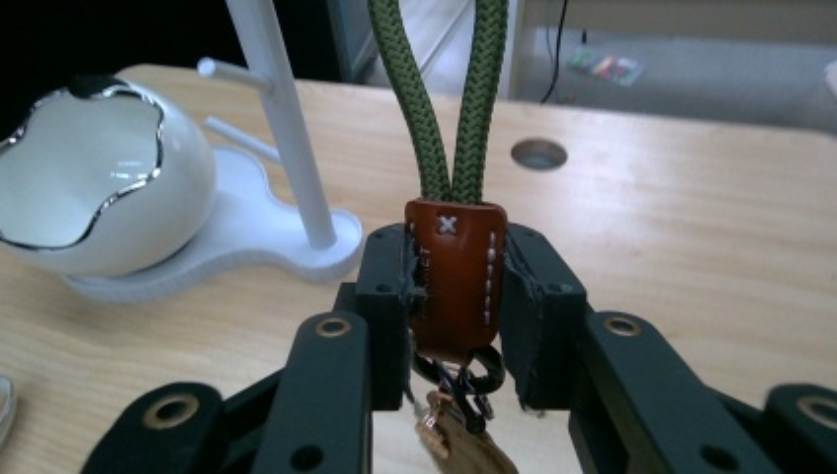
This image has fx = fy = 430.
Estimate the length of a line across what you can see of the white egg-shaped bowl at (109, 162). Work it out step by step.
Real span ≈ 12.2 cm
Edge pixels: (107, 78), (107, 275)
Span in pixels = 275 − 78 = 197 px
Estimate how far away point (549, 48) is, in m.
1.932
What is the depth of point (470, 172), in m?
0.093
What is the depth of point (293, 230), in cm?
31.6
